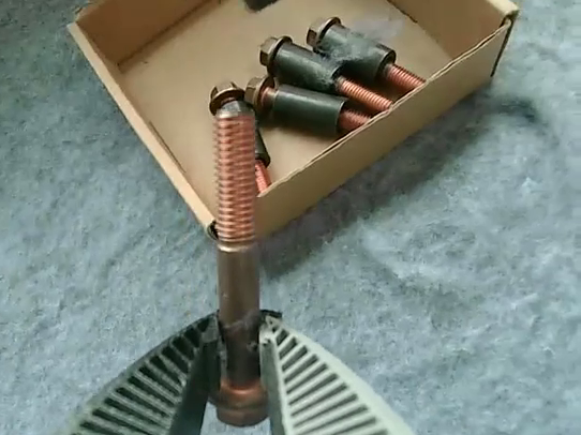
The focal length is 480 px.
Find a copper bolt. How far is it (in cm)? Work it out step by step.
Position in the image: (239, 399)
Edge pixels: (227, 106), (240, 426)
Apparent size = √((240 − 227)² + (426 − 106)²) = 320 px
Real size ≈ 7.6 cm
Depth = focal length × real size / apparent size = 480 × 7.6 / 320 = 11.4 cm
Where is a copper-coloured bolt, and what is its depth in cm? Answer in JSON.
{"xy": [292, 63], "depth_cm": 24.4}
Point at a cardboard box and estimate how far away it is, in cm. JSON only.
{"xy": [158, 54], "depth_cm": 28.7}
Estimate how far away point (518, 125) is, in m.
0.214
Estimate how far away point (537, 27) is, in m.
0.229
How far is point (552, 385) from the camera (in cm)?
17.7
